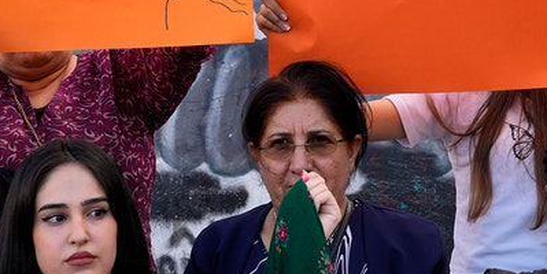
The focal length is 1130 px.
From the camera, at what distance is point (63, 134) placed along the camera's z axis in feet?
11.2

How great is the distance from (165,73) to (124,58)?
7.0 inches

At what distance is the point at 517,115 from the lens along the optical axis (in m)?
3.28

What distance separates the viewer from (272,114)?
2.96 metres

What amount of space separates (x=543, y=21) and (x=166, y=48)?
1.09 m

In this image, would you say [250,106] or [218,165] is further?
[218,165]

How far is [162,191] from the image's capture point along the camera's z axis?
5924 mm

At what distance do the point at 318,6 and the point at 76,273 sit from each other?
1.01m

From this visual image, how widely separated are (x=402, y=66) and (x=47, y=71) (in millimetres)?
1145

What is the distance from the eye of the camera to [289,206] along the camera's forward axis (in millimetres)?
2568

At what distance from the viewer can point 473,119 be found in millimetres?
3331

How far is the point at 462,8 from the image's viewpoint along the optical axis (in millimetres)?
3102

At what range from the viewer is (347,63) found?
3136 millimetres

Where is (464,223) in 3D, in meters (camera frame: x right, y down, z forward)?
(0.56, 0.26, 3.36)

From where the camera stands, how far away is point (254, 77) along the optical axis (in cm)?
580

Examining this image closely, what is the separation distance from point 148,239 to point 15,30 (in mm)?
781

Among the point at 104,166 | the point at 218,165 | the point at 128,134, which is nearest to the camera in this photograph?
the point at 104,166

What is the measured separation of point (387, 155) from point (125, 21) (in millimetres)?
2739

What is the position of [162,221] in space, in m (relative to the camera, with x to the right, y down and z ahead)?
(-0.58, 0.44, 5.95)

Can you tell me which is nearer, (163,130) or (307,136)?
(307,136)

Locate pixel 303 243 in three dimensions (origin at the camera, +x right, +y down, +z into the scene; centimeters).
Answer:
(7, 23, 250)

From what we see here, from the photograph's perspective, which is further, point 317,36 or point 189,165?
point 189,165

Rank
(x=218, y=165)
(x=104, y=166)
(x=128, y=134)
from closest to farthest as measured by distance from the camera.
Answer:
(x=104, y=166), (x=128, y=134), (x=218, y=165)
